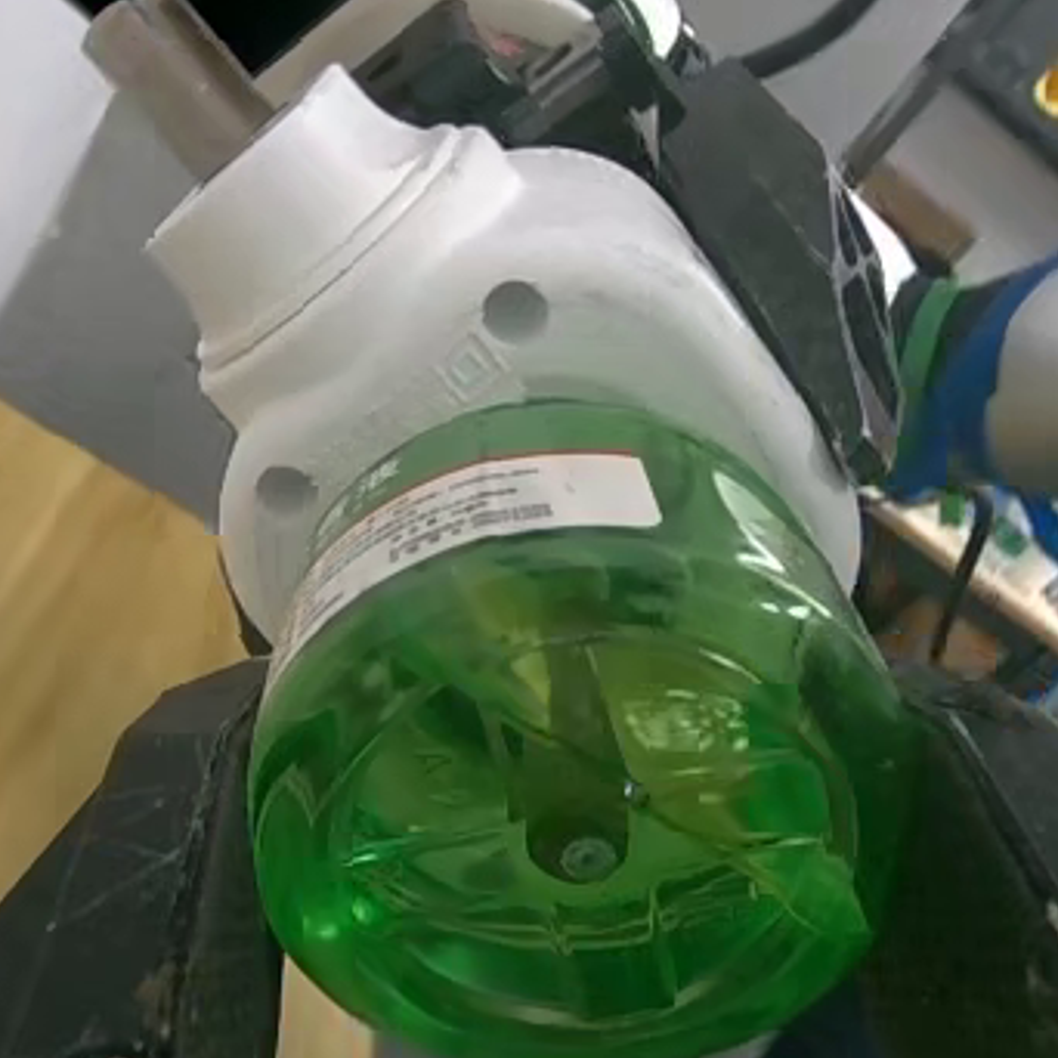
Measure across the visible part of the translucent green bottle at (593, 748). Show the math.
Real size ≈ 4.0 cm
Edge pixels: (278, 661), (898, 833)
Size in pixels = √((898 - 278)² + (833 - 661)²) = 643 px
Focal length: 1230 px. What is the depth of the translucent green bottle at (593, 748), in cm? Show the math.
Depth = focal length × real size / size in pixels = 1230 × 4.0 / 643 = 7.7 cm
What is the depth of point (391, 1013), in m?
0.079
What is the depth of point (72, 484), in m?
0.583
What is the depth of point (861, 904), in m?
0.076
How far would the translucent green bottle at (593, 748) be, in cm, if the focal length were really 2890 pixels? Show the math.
Depth = focal length × real size / size in pixels = 2890 × 4.0 / 643 = 18.0 cm
